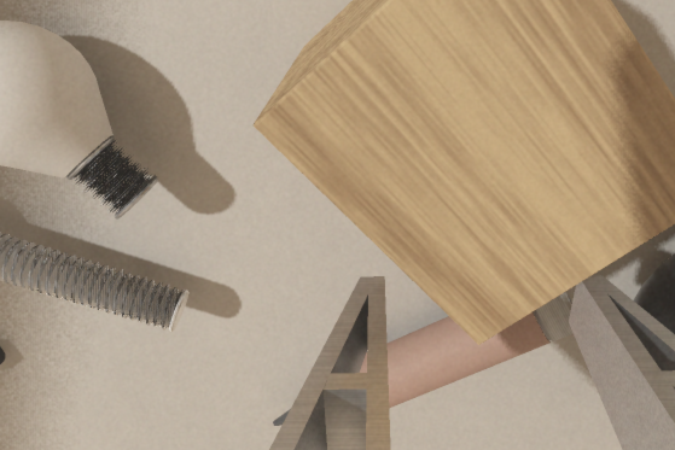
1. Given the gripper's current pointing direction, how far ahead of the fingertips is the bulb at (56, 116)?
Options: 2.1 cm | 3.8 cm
2.1 cm
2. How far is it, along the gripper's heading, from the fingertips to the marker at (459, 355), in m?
0.027 m
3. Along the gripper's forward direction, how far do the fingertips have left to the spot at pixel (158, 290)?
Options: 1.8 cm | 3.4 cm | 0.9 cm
3.4 cm
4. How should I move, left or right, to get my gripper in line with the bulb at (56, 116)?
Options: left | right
left
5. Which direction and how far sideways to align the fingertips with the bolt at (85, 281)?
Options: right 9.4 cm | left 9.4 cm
left 9.4 cm
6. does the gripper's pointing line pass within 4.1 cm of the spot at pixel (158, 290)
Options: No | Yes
No
